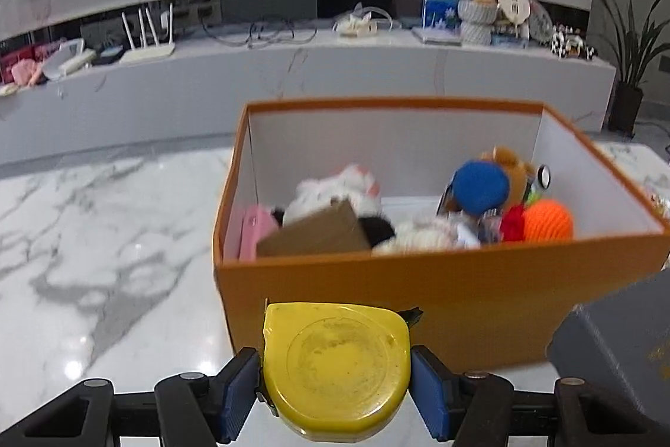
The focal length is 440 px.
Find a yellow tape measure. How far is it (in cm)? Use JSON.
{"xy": [337, 377], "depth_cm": 12.0}
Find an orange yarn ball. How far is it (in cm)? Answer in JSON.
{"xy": [547, 223], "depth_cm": 26.3}
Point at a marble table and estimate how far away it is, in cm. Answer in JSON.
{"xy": [57, 235], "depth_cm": 41.8}
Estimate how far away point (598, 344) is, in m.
0.13
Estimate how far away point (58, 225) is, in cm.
43.2
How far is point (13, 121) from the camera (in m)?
1.46
